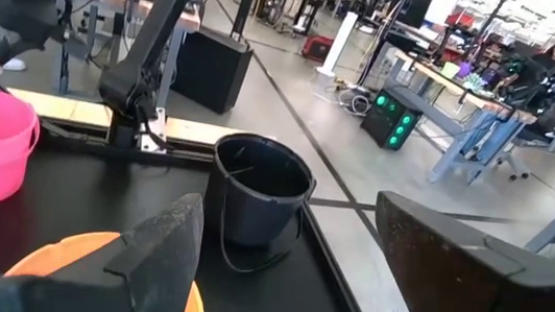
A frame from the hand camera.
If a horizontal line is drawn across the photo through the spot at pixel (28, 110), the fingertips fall below it.
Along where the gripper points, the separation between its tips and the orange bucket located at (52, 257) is 16.1 cm.
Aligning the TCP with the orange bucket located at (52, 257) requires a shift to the left.
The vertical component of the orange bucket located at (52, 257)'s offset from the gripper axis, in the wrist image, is 14.6 cm down.
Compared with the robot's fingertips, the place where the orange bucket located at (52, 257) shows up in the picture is lower.
